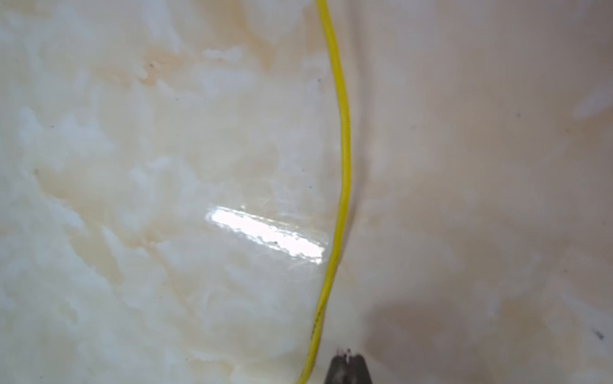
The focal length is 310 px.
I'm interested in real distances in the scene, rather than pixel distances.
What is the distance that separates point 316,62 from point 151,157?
0.219 ft

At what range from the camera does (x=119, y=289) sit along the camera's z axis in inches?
5.22

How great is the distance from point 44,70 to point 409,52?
12.8 cm

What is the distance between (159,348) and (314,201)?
86 mm

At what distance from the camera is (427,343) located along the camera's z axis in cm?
10.1

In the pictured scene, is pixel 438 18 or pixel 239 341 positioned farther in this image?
pixel 239 341

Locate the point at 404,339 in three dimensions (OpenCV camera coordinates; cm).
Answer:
(3.4, 4.7, 10.3)

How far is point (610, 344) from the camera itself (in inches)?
3.33

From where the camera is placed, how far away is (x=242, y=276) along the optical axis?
0.12 metres

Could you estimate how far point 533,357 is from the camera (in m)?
0.09

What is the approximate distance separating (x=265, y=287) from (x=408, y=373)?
0.06m

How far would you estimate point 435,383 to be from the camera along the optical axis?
0.10 metres

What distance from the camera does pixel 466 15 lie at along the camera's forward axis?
8.3cm

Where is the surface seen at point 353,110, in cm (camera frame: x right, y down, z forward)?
(1.5, -2.4, 9.6)

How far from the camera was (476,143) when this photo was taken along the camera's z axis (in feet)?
0.29

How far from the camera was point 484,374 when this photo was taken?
9.7cm

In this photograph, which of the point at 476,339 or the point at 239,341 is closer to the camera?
the point at 476,339

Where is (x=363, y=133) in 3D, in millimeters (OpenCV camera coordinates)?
(18, -17, 97)

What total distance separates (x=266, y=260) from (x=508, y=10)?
103 millimetres

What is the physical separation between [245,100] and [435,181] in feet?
0.22

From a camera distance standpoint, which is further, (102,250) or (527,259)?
(102,250)
